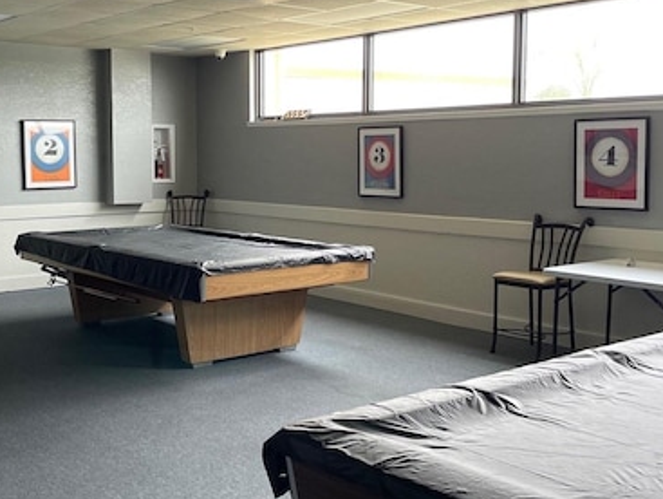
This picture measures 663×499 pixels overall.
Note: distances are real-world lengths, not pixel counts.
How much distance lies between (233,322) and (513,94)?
268cm

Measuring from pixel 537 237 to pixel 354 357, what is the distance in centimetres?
161

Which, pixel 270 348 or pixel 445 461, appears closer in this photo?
pixel 445 461

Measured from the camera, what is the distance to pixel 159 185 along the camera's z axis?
28.6 feet

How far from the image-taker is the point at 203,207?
29.2 ft

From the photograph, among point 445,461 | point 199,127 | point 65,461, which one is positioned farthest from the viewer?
point 199,127

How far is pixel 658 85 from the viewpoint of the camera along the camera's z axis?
546cm

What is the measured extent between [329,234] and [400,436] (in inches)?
230

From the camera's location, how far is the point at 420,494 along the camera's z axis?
152 centimetres

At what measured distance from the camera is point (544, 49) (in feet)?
19.8

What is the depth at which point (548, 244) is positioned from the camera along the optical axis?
236 inches

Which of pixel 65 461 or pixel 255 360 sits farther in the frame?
pixel 255 360

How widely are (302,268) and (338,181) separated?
262 centimetres

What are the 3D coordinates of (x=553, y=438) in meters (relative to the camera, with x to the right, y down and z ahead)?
(0.46, 0.39, 1.83)

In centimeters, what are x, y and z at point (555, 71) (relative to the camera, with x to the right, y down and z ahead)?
(156, -125, 598)

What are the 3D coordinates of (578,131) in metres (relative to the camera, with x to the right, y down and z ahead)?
(1.64, -0.79, 5.72)

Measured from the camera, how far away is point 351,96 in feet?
24.5

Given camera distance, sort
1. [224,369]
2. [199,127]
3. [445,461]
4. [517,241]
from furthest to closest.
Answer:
[199,127] → [517,241] → [224,369] → [445,461]

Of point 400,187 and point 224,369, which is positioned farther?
point 400,187

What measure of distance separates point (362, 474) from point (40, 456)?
2.42 metres

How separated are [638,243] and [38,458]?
12.7 ft

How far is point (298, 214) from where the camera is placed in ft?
25.7

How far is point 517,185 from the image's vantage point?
613 cm
